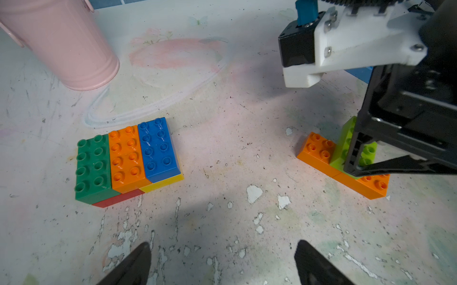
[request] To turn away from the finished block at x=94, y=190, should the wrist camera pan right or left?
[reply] Right.
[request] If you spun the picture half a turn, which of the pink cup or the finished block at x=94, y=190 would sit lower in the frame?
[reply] The pink cup.
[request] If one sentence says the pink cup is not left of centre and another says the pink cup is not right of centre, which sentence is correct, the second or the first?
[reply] The second.
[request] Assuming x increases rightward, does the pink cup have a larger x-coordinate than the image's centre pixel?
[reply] No.
